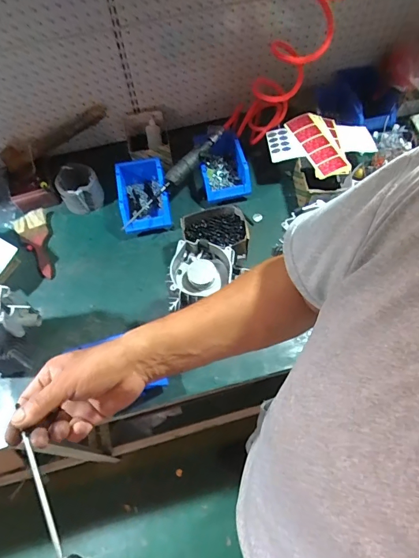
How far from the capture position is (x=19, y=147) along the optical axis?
3.538 ft

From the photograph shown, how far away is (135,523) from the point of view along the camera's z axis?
4.346ft

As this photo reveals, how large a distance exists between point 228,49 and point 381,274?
100.1cm

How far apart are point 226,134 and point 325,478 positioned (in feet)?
3.239

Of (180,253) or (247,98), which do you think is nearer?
(180,253)

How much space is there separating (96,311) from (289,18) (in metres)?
0.908

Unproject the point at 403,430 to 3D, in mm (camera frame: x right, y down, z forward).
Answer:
(96, 75, 192)

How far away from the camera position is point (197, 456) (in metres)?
1.373

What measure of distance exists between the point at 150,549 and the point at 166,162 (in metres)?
1.240

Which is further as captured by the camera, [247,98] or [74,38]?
[247,98]

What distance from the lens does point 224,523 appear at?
4.414 feet

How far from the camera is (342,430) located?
225mm

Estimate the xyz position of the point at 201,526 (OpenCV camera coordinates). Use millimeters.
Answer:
(-29, 853, 1339)

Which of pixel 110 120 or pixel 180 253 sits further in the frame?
pixel 110 120

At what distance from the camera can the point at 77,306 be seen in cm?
91.5

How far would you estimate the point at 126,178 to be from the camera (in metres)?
1.047

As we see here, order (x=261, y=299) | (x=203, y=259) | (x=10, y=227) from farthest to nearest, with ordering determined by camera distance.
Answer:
(x=10, y=227) → (x=203, y=259) → (x=261, y=299)

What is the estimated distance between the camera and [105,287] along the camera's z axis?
93.4 cm

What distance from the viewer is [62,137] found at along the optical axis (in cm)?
109.5

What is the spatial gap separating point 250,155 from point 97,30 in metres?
0.496

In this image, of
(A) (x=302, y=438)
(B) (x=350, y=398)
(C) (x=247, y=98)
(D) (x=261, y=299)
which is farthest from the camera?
(C) (x=247, y=98)

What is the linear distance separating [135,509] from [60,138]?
1238mm

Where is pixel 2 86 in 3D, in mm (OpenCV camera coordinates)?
(-501, -467, 941)
